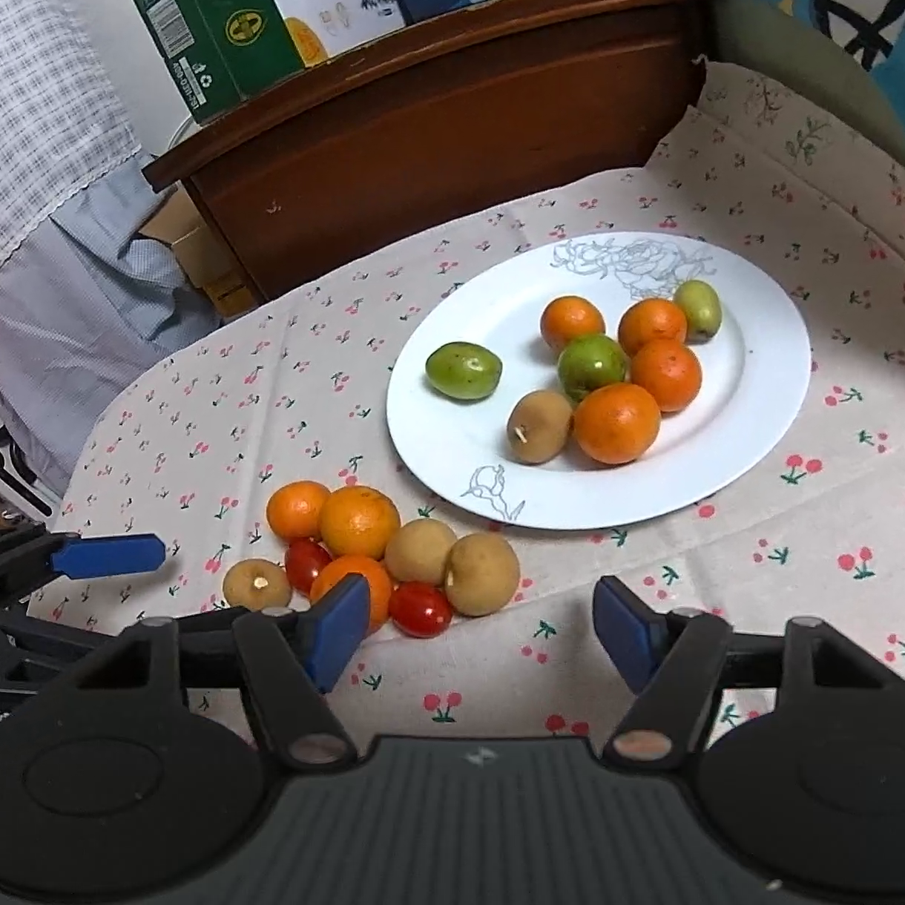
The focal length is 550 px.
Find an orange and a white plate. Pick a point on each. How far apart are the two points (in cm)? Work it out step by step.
Orange: pixel (616, 420), depth: about 19.8 cm
White plate: pixel (756, 363), depth: about 21.7 cm
Offset across the image: about 7.5 cm
Depth offset = 21.7 - 19.8 = 1.9 cm
Straight-line distance = sqrt(offset across the image^2 + depth offset^2) = sqrt(7.5^2 + 1.9^2) = 7.7 cm
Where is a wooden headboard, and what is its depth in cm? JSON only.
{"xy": [472, 109], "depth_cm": 36.4}
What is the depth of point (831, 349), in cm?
21.9
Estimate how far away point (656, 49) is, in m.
0.316
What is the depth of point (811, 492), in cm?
17.7
